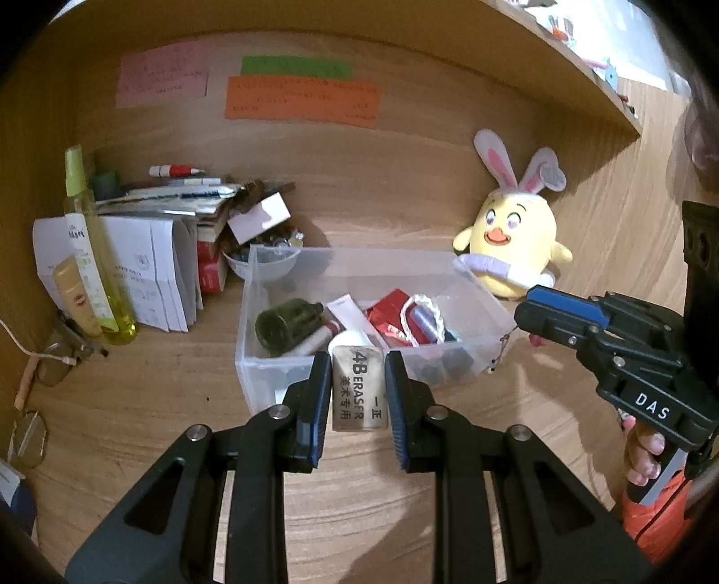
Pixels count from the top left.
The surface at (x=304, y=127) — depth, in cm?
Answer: 32.0cm
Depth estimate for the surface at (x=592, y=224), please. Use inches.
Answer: 12.3in
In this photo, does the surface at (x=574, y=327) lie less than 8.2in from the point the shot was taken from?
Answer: Yes
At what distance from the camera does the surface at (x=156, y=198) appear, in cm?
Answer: 22.3cm
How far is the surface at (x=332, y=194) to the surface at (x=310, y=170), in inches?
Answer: 2.0in
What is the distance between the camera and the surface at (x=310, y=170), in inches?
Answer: 14.1in
